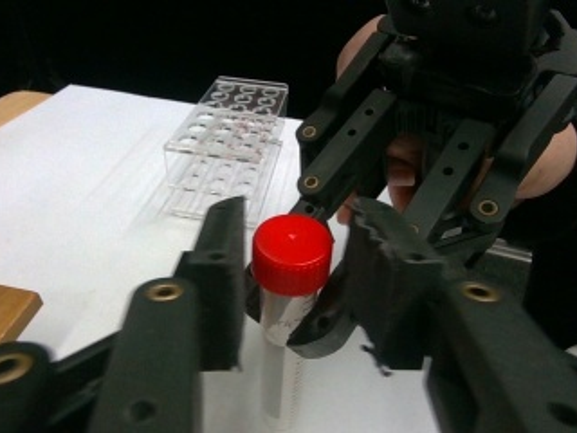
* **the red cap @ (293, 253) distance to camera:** 10.2 centimeters
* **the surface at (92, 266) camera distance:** 29.7 centimeters
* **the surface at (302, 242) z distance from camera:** 10.5 centimeters
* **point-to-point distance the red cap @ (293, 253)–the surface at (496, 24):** 9.4 centimeters
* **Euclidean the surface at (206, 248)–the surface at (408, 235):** 4.2 centimeters
